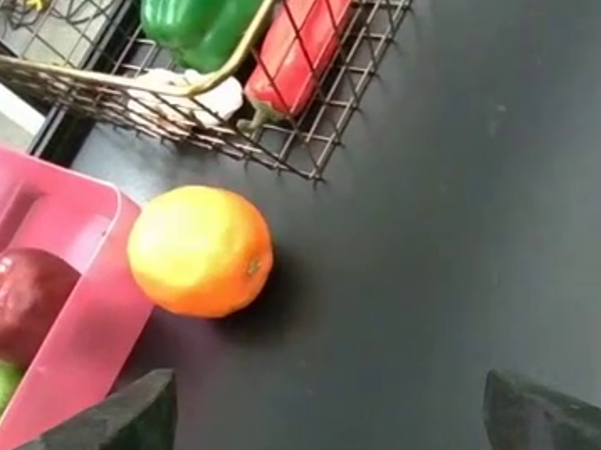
From the camera's view, relative to the orange seen at 202,259, the red apple seen at 19,293 is on the left.
Vertical direction in the photo, the green pepper seen at 195,20 to the orange seen at 202,259: down.
The way the green pepper seen at 195,20 must go, vertically in the frame, to land at the red apple seen at 19,293 is down.
To reach the red apple seen at 19,293, the green pepper seen at 195,20 would have to move horizontally in the image, toward the left.
